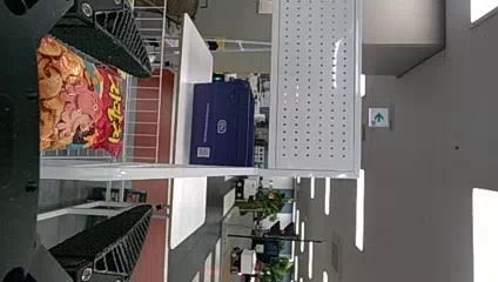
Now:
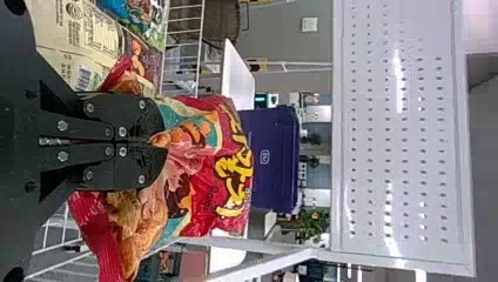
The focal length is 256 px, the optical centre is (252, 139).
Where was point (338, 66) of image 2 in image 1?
[276, 41]
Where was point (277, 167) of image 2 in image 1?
[233, 135]
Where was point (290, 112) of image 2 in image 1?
[245, 85]
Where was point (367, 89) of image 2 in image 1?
[296, 57]
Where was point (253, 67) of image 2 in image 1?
[211, 45]
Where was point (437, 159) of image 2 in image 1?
[341, 108]
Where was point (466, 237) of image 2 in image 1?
[356, 160]
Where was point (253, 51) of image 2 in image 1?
[213, 29]
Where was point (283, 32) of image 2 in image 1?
[241, 13]
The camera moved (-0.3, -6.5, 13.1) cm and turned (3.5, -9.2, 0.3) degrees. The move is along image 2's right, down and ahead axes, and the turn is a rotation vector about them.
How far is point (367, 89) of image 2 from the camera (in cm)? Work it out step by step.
Same point in image 1: (296, 57)
Lens distortion: small
With the camera's turn undone = (296, 57) rotated by (-3.5, 9.2, -0.3) degrees = (338, 71)
Disparity in x = 338 - 367 = -29 px
Pixels from centre = 338 - 252 = 86 px
Depth = (focal length * move right - pixels from centre * move ahead) / disparity = (256 * (-0.3) - 86 * 13.1) / (-29) = (-76.8 - 1126.6) / (-29) = -1203.4 / (-29) = 41.5 cm
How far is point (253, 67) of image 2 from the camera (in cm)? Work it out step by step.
Same point in image 1: (211, 45)
Lens distortion: small
With the camera's turn undone = (211, 45) rotated by (-3.5, 9.2, -0.3) degrees = (252, 64)
Disparity in y = 64 - 67 = -3 px, too small to triangulate
Estimated depth: about 233.3 cm
